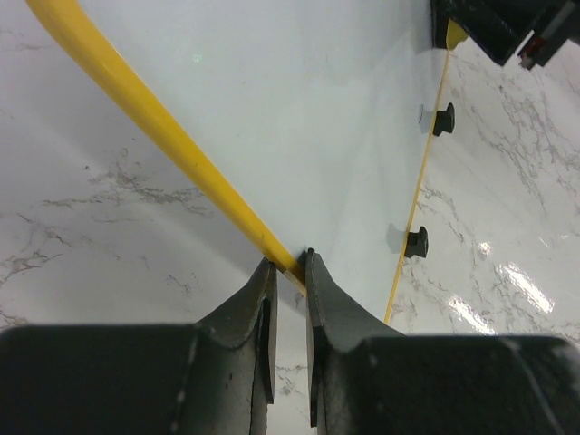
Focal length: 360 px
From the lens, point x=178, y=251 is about 236 mm away.
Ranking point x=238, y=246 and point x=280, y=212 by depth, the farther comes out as point x=238, y=246.
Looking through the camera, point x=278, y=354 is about 246 mm away.
